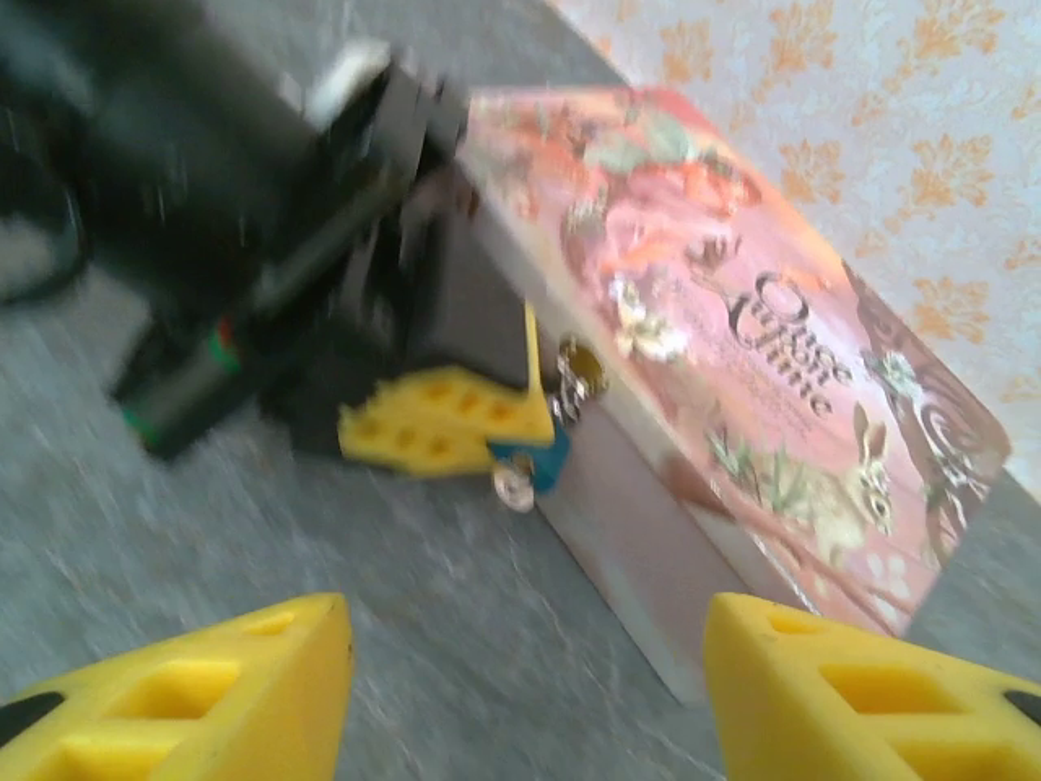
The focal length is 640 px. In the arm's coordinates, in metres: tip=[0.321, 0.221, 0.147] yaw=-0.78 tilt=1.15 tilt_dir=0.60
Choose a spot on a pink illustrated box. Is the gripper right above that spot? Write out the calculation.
Pink illustrated box: pixel (822, 448)
Where the gripper would land: (356, 751)
Offset right in the image ≈ 0.131 m
Offset up in the image ≈ 0.090 m
Image right, in the arm's axes = (cos(yaw), sin(yaw)) = (cos(-0.78), sin(-0.78)) = (0.711, -0.703)
Image up, in the arm's axes = (-sin(yaw), cos(yaw)) = (0.703, 0.711)
Move = offset right * image right + offset up * image up = 0.131 * (0.711, -0.703) + 0.090 * (0.703, 0.711) = (0.156, -0.028) m
Goal = tip + move = (0.321, 0.221) + (0.156, -0.028) = (0.477, 0.193) m
Distance to move = sqrt(0.156^2 + (-0.028)^2) = 0.158 m
Lined up (within 0.02 m)? 0.158 >= 0.02, so no
